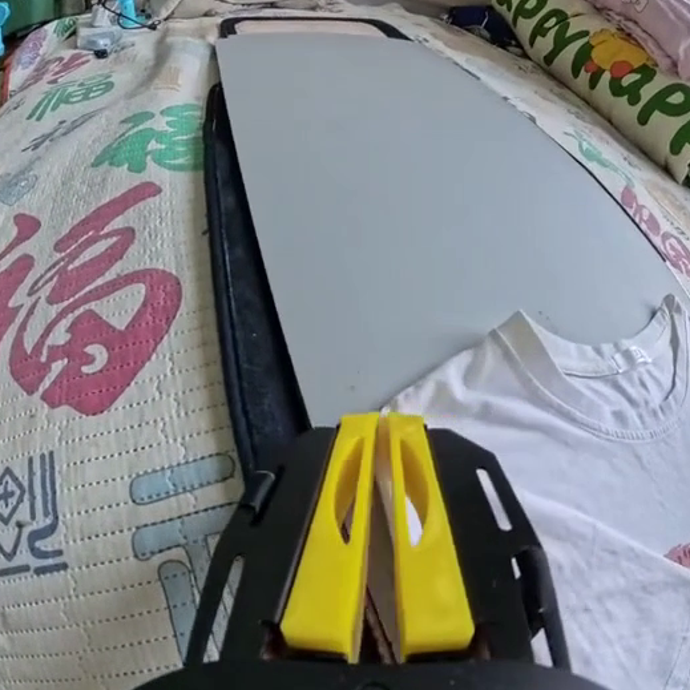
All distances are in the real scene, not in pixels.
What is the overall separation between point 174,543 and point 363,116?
63.2 cm

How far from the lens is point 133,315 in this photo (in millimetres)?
328

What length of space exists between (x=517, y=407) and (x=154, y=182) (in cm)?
50.0

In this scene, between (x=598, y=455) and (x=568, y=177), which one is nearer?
(x=598, y=455)

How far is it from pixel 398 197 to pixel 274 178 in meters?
0.148

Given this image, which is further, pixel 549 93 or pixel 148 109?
pixel 549 93

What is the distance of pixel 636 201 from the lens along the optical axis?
2.238 ft

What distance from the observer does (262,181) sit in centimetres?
42.6

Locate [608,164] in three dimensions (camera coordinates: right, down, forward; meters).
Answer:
(0.667, -0.511, 0.783)

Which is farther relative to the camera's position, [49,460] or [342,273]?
[342,273]

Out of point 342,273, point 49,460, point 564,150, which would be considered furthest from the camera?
point 564,150

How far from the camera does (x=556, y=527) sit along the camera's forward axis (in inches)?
9.34

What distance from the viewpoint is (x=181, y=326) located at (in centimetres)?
32.5

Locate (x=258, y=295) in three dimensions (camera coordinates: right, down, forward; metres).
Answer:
(-0.078, -0.046, 0.337)

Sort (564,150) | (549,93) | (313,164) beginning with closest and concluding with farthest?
(313,164) → (564,150) → (549,93)

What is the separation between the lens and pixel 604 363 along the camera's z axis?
33.9cm

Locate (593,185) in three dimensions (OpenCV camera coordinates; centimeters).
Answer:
(47.0, -33.5, 60.5)

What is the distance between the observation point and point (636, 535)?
0.775 ft

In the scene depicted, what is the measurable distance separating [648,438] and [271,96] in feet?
2.424

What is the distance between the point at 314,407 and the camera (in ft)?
0.907

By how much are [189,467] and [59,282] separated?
0.875 ft

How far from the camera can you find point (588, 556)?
22.5cm

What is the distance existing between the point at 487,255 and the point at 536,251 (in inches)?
3.24
